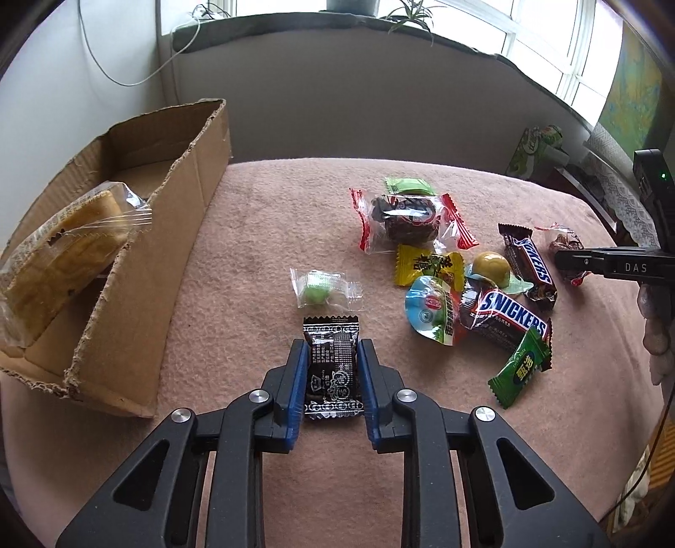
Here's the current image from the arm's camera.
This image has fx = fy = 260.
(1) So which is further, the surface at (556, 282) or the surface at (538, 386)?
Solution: the surface at (556, 282)
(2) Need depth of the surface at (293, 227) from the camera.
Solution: about 0.178 meters
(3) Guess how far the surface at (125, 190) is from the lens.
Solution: about 0.082 meters
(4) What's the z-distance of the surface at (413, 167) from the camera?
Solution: about 0.247 meters
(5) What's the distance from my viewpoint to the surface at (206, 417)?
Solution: about 0.068 meters
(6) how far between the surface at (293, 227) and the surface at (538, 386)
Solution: about 0.202 meters
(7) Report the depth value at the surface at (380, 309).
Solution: about 0.146 meters
